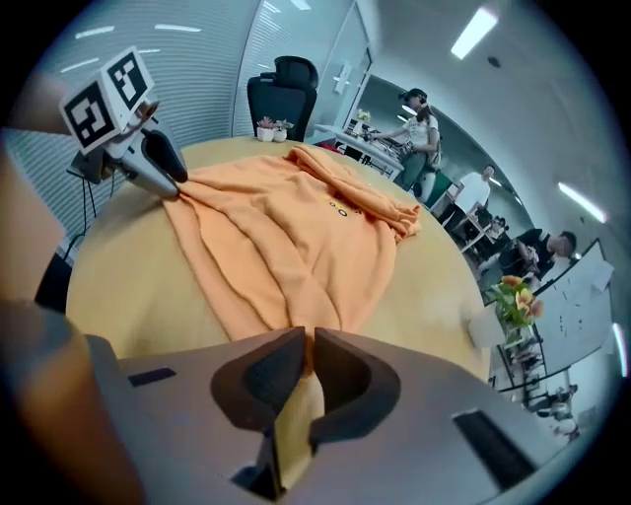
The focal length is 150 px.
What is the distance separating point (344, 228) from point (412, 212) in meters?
0.152

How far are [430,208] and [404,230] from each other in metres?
4.060

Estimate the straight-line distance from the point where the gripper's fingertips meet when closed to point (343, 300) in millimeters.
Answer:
53

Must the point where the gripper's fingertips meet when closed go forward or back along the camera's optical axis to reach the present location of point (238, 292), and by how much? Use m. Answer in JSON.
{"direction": "forward", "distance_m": 0.022}

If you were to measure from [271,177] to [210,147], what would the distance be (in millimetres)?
281

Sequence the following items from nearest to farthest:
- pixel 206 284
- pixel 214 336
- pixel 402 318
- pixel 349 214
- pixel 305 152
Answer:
pixel 214 336
pixel 206 284
pixel 402 318
pixel 349 214
pixel 305 152

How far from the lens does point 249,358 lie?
2.37 inches

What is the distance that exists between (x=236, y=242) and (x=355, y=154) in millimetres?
2443

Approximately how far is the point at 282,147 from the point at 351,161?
327 mm

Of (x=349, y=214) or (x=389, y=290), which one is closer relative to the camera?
(x=389, y=290)

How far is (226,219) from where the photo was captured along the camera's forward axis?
175 millimetres

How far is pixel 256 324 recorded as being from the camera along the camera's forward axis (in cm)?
11.8

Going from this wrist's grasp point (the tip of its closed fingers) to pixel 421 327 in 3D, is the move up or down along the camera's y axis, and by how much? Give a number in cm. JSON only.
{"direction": "down", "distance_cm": 5.0}

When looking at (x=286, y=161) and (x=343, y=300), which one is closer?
(x=343, y=300)

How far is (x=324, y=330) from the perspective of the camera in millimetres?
103

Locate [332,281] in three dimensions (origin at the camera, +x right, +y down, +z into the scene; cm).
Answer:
(2.1, 2.7, 15.0)

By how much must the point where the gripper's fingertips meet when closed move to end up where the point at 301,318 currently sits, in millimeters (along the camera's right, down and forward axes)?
(-3, 5, 24)

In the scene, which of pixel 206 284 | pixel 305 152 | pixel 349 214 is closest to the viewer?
pixel 206 284

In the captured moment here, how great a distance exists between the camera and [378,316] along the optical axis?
0.164m

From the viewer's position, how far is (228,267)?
0.139 m

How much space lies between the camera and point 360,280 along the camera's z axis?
17.3 cm

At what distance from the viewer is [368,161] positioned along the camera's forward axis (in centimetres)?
182.2

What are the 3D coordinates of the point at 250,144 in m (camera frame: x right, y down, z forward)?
(-0.202, -0.368, 0.407)

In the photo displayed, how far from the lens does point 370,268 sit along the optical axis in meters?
0.189

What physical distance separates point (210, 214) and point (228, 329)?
0.147 m

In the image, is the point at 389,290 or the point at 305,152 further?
the point at 305,152

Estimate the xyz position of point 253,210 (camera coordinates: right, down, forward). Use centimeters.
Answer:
(-7.8, -6.0, 18.8)
